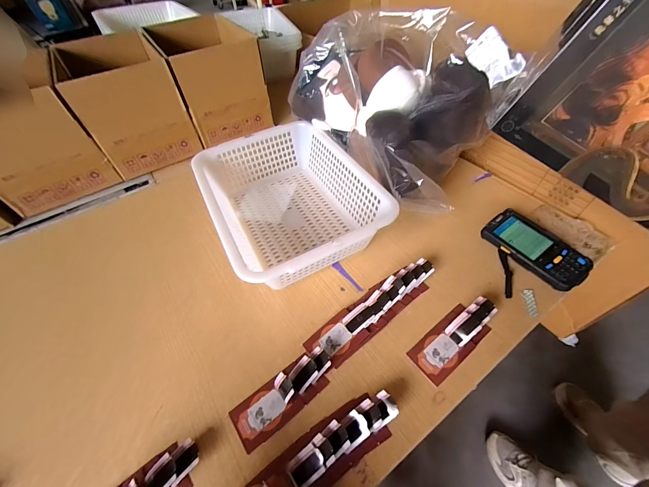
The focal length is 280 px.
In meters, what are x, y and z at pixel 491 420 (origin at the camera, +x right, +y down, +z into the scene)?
(0.597, 0.632, 1.003)

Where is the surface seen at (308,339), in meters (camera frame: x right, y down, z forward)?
(-0.023, 0.142, 0.416)

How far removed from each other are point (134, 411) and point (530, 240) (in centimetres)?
64.6

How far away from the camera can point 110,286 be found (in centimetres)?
89.8

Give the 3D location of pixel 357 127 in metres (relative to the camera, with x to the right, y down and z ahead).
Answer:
(0.060, -0.207, 0.499)

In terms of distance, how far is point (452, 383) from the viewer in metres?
0.369

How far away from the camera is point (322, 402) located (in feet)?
1.204

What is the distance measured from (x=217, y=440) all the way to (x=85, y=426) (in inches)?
7.14

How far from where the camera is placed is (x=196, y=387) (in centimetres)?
38.5

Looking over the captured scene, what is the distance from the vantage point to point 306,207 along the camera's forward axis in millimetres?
590

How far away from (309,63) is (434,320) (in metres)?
0.543

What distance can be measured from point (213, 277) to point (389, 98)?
0.430 meters

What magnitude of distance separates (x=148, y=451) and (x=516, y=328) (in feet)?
1.687

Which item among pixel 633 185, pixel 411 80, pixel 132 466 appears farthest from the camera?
pixel 411 80

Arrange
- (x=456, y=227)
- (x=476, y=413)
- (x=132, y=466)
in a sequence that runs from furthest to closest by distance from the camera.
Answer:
(x=476, y=413) → (x=456, y=227) → (x=132, y=466)

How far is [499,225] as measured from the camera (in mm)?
491

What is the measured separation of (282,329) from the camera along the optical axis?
426 millimetres

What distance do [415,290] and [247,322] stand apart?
272 millimetres

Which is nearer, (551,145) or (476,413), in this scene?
(551,145)

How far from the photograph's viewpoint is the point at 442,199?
49.4 cm

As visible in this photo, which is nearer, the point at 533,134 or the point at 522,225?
the point at 533,134

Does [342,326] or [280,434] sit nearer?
[280,434]

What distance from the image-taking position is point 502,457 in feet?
2.858
